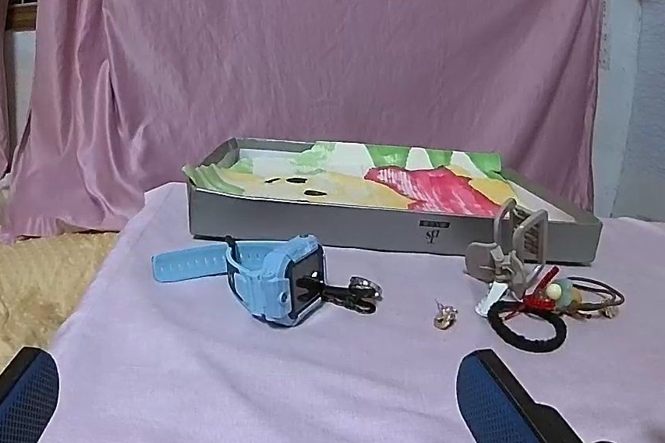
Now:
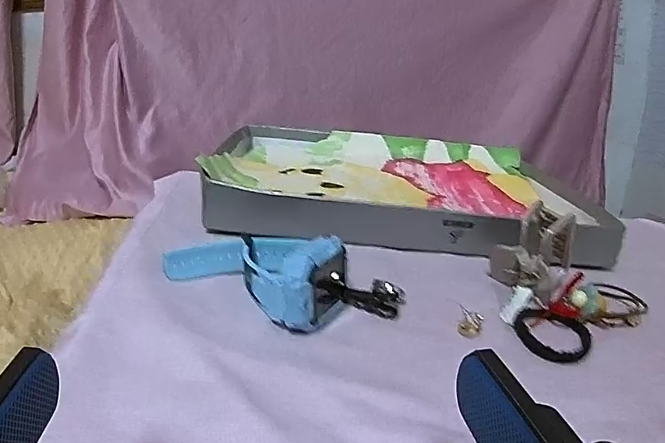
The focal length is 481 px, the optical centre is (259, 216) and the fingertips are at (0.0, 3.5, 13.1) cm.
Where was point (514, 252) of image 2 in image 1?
[488, 248]
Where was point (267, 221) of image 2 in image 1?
[251, 226]
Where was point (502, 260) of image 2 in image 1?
[477, 257]
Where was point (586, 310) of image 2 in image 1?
[561, 302]
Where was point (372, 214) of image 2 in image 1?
[350, 216]
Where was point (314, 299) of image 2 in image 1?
[293, 294]
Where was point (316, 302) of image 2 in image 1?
[295, 298]
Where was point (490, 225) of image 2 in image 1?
[465, 223]
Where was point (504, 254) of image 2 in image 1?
[479, 251]
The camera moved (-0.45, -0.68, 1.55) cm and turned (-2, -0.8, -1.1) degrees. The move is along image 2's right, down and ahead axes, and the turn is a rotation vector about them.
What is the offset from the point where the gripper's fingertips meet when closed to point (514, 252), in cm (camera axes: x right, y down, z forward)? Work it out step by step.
Match in image 1: (488, 248)
Lens distortion: too large to triangulate
Estimated depth ~ 28.0 cm
Right of the camera ~ 16.5 cm
Down from the camera ~ 2.3 cm
From the fingertips = (right, down, depth) - fingertips = (16.5, 2.3, 28.0) - (0.0, 3.5, 13.1) = (16.5, -1.2, 14.9) cm
Between the fingers? no
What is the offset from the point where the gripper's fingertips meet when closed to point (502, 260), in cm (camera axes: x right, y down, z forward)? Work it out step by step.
Match in image 1: (477, 257)
Lens distortion: too large to triangulate
Estimated depth ~ 29.0 cm
Right of the camera ~ 16.2 cm
Down from the camera ~ 2.9 cm
From the fingertips = (right, down, depth) - fingertips = (16.2, 2.9, 29.0) - (0.0, 3.5, 13.1) = (16.2, -0.6, 15.9) cm
Between the fingers? no
